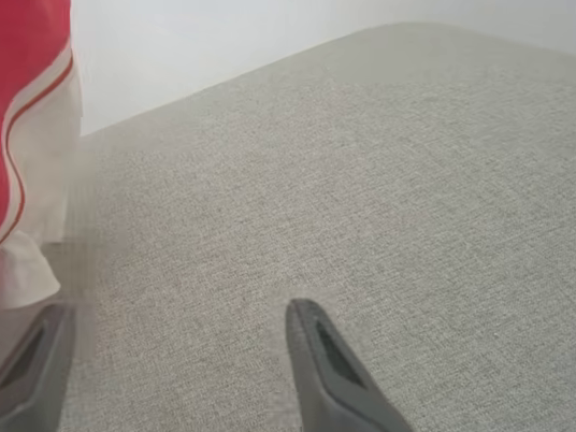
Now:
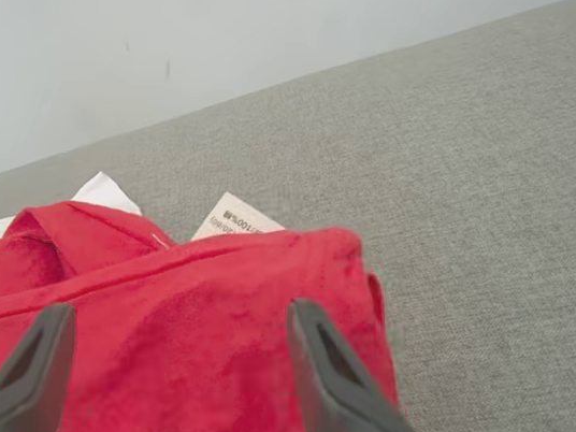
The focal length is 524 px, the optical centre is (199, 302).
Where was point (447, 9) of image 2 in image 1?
[209, 71]
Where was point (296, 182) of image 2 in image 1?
[66, 208]
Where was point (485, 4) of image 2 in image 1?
[237, 66]
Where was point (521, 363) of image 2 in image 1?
[187, 294]
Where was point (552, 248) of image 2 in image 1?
[216, 225]
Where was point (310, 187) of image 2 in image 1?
[75, 210]
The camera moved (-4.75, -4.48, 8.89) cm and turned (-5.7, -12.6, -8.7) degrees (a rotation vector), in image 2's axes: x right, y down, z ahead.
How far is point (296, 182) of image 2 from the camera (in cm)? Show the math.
Match in image 1: (66, 208)
Lens distortion: small
Without the rotation = (66, 208) rotated by (5.7, 12.6, 8.7) degrees = (201, 146)
Disparity in x = 201 − 296 = -95 px
Pixels from centre = 201 − 199 = 2 px
Depth = (focal length × move right − pixels from centre × move ahead) / disparity = (524 × (-4.75) − 2 × 8.89) / (-95) = (-2489 − 17.78) / (-95) = -2506.78 / (-95) = 26.4 cm
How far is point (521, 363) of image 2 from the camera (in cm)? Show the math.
Match in image 1: (187, 294)
Lens distortion: small
Without the rotation = (187, 294) rotated by (5.7, 12.6, 8.7) degrees = (309, 248)
Disparity in x = 309 − 521 = -212 px
Pixels from centre = 309 − 199 = 110 px
Depth = (focal length × move right − pixels from centre × move ahead) / disparity = (524 × (-4.75) − 110 × 8.89) / (-212) = (-2489 − 977.9) / (-212) = -3466.9 / (-212) = 16.4 cm
